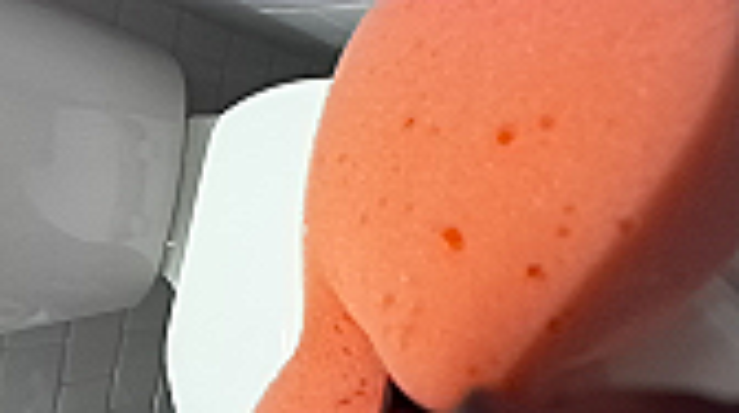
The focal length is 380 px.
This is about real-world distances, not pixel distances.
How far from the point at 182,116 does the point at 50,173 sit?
0.458ft

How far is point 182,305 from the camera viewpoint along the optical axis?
1.217 feet

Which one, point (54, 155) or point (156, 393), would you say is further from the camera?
point (156, 393)

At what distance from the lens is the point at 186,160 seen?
448 millimetres

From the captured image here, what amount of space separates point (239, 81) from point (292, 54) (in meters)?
0.111

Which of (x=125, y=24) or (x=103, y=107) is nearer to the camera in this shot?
(x=103, y=107)

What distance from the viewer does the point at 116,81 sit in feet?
1.309

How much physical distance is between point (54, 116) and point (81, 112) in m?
0.022

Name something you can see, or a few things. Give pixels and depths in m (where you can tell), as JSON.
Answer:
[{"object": "cistern", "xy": [76, 182], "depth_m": 0.393}, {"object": "sponge", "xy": [516, 191]}, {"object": "white lid", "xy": [248, 248]}]

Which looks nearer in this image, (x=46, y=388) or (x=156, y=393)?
(x=46, y=388)

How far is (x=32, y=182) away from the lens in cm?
37.1

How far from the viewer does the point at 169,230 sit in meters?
0.464

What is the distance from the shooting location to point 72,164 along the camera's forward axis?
0.387m

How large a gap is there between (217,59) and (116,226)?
0.311m

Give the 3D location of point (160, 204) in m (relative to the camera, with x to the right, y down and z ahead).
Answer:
(-0.230, -0.007, 0.444)

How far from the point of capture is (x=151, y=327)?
0.688 metres

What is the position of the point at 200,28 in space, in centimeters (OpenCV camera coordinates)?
(-23.8, -27.2, 57.2)

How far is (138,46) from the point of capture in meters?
0.429
